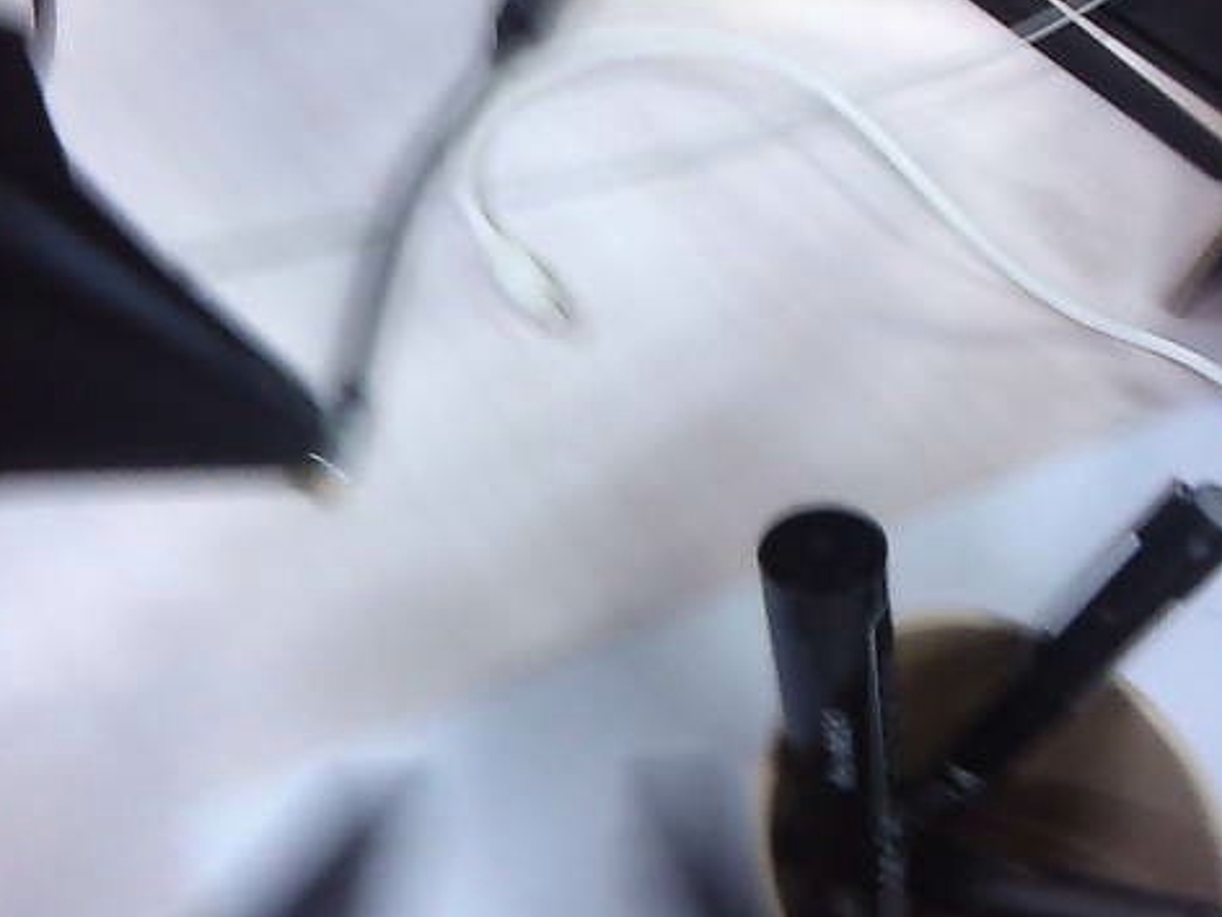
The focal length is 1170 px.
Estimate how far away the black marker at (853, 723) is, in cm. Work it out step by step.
Actual size: about 1.6 cm
Opposite edges: (785, 728), (891, 721)
Apparent size = sqrt((891 - 785)^2 + (728 - 721)^2) = 106 px
Distance = focal length * actual size / apparent size = 1170 * 1.6 / 106 = 17.7 cm
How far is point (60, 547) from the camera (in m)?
0.294
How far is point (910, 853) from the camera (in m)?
0.210
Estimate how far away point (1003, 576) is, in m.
0.311
